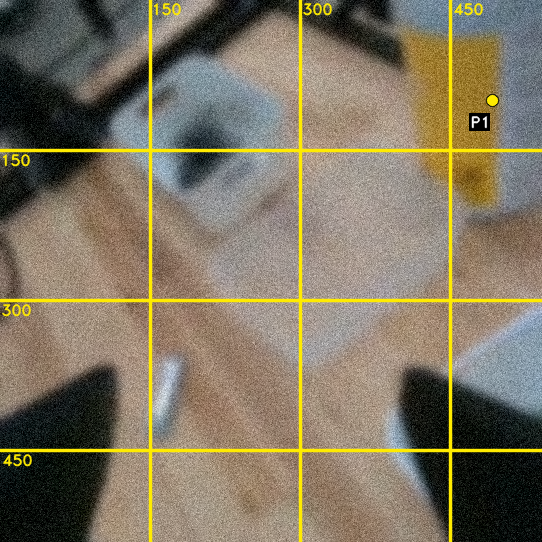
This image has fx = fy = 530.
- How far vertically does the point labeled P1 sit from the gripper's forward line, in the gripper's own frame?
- Up by 5.6 cm
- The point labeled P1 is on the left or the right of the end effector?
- Right
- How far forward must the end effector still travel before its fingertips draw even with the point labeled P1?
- About 28.0 cm
